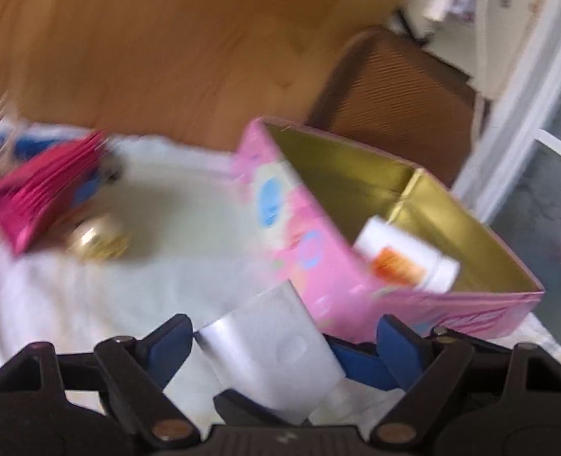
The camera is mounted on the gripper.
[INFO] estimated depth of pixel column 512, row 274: 414 millimetres
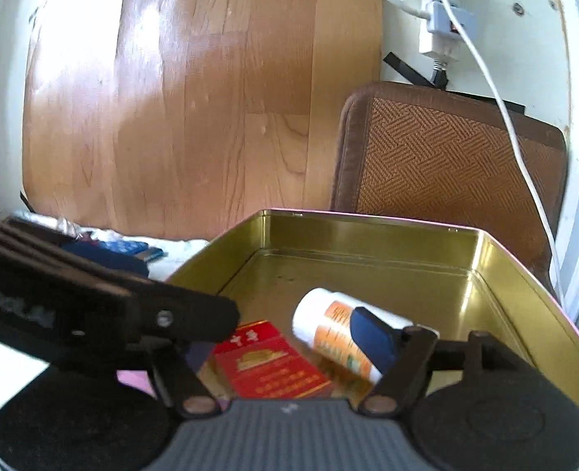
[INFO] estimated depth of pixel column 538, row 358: 180 millimetres
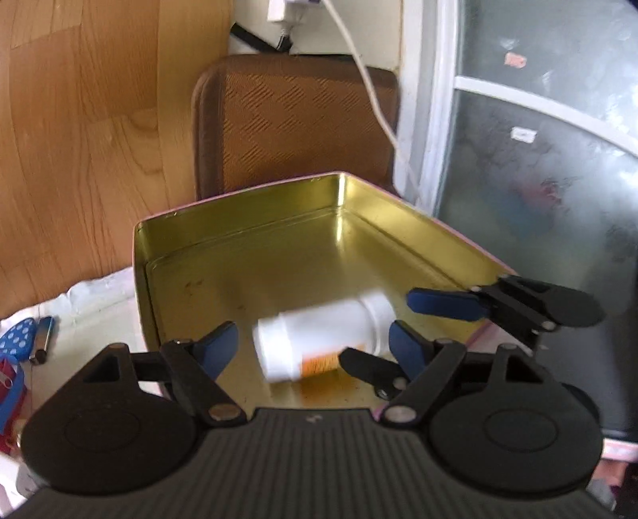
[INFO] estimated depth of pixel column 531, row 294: 144 millimetres
